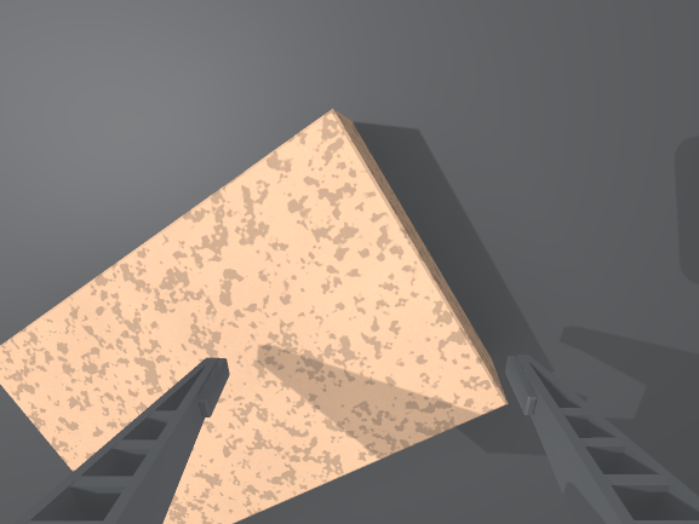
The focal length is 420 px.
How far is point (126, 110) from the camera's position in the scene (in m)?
0.151

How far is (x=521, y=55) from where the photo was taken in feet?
0.417

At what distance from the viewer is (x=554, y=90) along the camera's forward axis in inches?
5.02

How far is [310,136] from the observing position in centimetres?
11.1

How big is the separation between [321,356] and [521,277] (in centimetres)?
7.3

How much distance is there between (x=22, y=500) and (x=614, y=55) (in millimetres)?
307

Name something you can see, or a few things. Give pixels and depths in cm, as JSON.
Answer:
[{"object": "box", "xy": [285, 324], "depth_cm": 12.4}]

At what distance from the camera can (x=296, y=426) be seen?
5.14 inches

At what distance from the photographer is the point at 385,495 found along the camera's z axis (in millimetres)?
168

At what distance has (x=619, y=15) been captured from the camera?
121 mm

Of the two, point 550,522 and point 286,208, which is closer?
point 286,208

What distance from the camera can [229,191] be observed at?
118mm

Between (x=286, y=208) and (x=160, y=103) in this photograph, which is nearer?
(x=286, y=208)

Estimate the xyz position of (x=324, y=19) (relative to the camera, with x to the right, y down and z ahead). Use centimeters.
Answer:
(-0.8, -7.5, 13.4)

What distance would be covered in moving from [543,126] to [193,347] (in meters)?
0.129

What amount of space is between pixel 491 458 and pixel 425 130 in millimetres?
124

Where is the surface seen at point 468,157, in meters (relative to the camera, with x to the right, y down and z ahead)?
(0.038, -0.033, 0.136)
